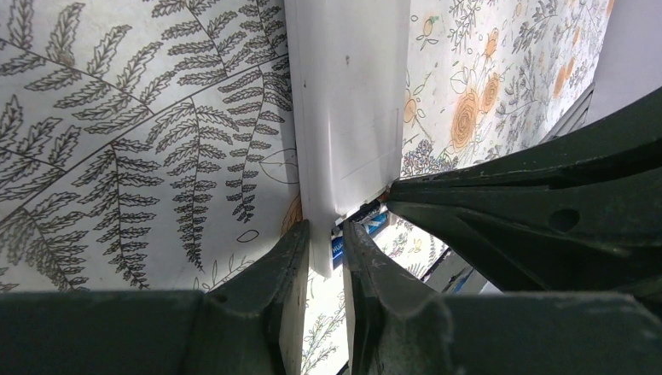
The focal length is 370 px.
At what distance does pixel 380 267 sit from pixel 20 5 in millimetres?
95

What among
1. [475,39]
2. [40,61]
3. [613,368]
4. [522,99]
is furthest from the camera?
[522,99]

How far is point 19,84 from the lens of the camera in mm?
76

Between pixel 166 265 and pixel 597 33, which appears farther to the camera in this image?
pixel 597 33

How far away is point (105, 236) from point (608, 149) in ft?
0.472

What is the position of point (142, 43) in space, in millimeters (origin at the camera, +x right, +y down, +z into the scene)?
(-47, -36, 90)

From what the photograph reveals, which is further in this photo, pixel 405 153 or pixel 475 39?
pixel 475 39

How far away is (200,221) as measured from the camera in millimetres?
119

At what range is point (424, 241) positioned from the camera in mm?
259

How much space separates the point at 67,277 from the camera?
3.69 inches

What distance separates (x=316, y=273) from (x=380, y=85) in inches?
3.57

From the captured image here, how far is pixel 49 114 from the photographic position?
81 mm

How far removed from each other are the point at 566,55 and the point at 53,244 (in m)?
0.497

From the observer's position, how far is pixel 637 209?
0.293 feet

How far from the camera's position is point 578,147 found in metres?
0.114

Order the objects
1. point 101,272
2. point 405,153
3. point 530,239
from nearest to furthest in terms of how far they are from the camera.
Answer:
point 101,272, point 530,239, point 405,153

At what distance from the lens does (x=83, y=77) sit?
3.29 inches

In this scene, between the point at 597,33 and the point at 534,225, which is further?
the point at 597,33

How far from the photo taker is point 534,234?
125 mm

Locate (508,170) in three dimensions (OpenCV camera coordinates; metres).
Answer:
(0.063, -0.006, 0.129)

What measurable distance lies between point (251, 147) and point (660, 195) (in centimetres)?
11.4

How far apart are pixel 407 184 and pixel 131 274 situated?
109 mm

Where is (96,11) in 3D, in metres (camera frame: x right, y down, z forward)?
(-0.052, -0.039, 0.082)
